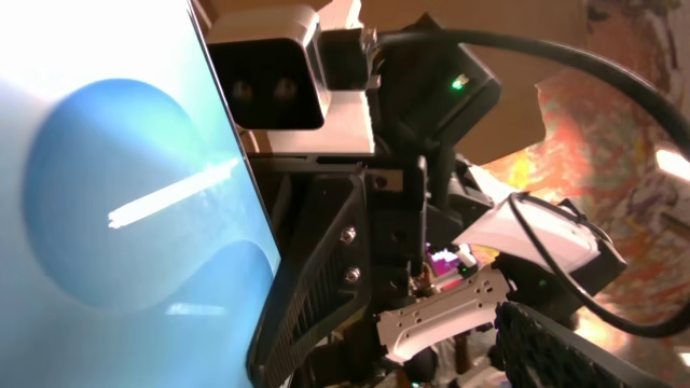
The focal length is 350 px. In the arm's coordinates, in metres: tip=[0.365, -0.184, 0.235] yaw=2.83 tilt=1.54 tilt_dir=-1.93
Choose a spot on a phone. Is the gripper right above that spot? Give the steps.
Phone: pixel (183, 274)
Going straight down, the gripper lands at: (259, 346)
Offset right in the picture ≈ -0.032 m
Offset up in the picture ≈ -0.001 m
Picture right, in the arm's axes = (cos(yaw), sin(yaw)) = (cos(2.83), sin(2.83)) = (-0.952, 0.307)
Picture up, in the arm's axes = (-sin(yaw), cos(yaw)) = (-0.307, -0.952)
Move = offset right × picture right + offset up × picture up = -0.032 × (-0.952, 0.307) + (-0.001) × (-0.307, -0.952) = (0.031, -0.009) m
Goal = tip + move = (0.365, -0.184) + (0.031, -0.009) = (0.396, -0.193) m
Distance to move = √(0.031² + (-0.009)²) = 0.032 m
Lined up (within 0.02 m)? 0.032 ≥ 0.02, so no
